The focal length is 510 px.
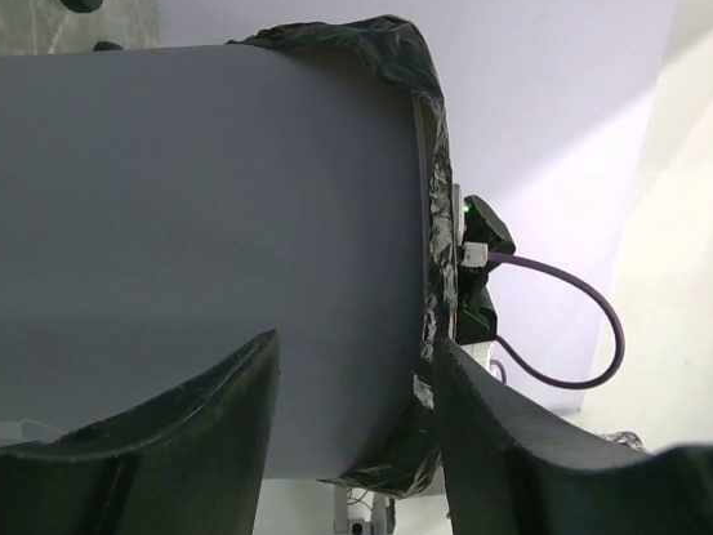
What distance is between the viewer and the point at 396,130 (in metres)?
0.19

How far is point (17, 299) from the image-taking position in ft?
0.65

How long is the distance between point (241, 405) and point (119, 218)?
125 millimetres

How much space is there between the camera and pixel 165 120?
0.21 metres

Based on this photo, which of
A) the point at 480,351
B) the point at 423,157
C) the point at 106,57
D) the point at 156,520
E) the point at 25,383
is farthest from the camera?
the point at 480,351

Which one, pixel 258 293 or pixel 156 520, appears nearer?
pixel 156 520

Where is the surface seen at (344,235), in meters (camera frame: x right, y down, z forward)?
(-0.004, -0.012, 0.189)

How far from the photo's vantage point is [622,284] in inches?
42.41

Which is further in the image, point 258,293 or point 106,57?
point 106,57

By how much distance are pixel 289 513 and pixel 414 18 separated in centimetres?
110.2

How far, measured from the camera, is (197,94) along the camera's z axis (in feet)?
0.69

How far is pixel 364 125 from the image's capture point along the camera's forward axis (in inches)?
7.54

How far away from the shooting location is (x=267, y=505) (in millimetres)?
1202

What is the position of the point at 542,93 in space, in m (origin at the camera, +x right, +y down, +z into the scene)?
(0.332, -0.311, 0.897)

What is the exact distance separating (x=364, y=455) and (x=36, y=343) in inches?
5.36

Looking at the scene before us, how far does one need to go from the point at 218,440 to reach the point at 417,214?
4.51 inches

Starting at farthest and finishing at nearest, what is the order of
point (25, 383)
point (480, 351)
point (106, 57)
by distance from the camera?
point (480, 351) > point (106, 57) > point (25, 383)

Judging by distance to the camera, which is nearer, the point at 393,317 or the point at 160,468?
the point at 160,468

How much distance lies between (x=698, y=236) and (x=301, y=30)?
1.15 meters

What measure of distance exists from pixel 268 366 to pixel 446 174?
0.290 ft

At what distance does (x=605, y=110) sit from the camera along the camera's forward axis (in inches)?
36.23

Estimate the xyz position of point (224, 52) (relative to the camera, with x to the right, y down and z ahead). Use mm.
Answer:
(-56, -92, 220)

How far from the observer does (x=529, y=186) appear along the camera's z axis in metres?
0.95
